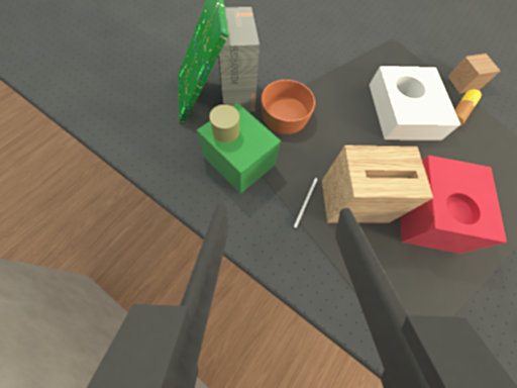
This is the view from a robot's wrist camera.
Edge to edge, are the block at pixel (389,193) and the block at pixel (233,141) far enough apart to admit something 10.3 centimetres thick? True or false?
false

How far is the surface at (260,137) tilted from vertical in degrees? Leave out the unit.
90

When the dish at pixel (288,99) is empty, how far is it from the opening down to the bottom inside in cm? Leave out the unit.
2.5

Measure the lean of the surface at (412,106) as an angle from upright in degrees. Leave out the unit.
90

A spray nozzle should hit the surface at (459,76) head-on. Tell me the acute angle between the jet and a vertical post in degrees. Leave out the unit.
90

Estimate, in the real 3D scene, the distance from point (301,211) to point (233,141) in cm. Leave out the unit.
10.6

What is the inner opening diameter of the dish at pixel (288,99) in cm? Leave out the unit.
6.4

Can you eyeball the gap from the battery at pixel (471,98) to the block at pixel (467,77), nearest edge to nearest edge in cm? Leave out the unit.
0.7

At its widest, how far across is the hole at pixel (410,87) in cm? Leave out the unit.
4.0

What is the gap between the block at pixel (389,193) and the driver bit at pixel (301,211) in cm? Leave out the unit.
0.6

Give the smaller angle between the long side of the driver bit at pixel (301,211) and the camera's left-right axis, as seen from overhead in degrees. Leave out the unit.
64

